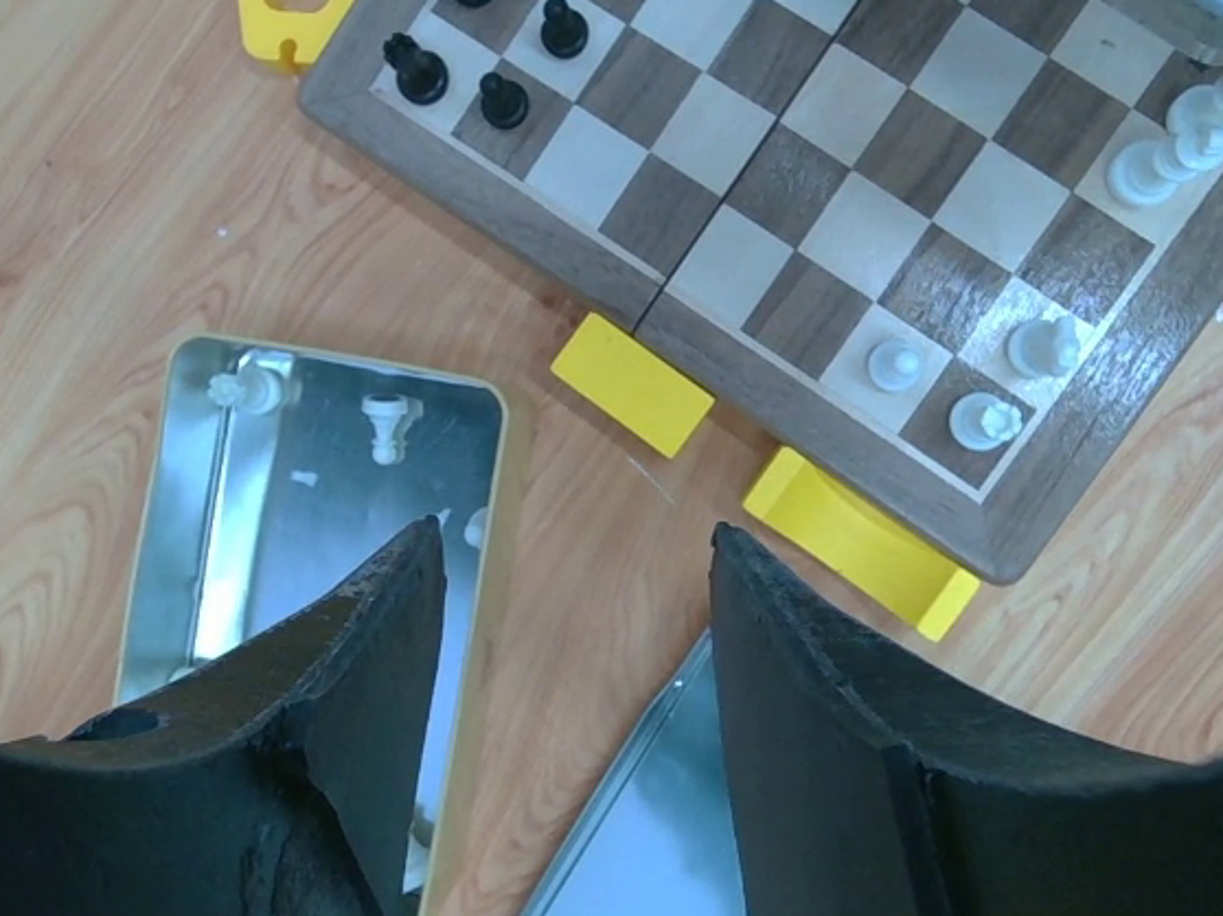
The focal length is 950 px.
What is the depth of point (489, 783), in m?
0.342
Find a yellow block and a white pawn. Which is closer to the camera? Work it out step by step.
Yellow block: pixel (803, 502), depth ≈ 30.9 cm
White pawn: pixel (983, 419), depth ≈ 27.3 cm
Comparison: 27.3 < 30.9
Closer to the camera: white pawn
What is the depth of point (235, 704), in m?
0.078
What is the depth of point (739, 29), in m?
0.304
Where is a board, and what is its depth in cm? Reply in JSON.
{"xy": [796, 174], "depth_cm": 30.1}
